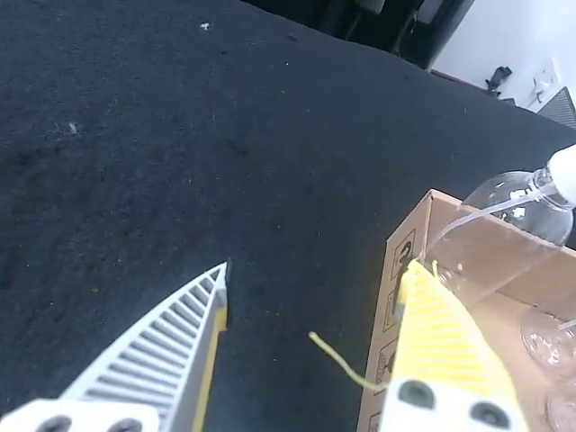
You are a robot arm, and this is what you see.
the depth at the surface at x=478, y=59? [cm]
About 178.2 cm from the camera.
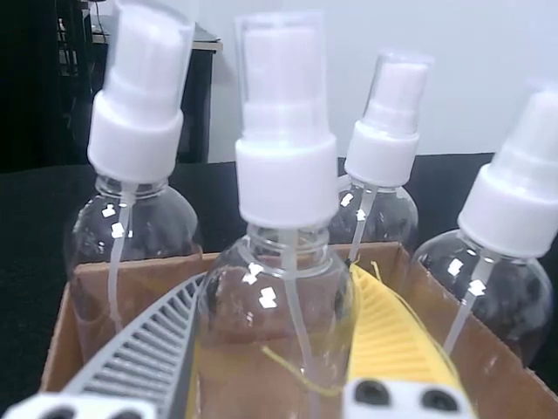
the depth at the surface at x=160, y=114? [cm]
About 8.9 cm from the camera.
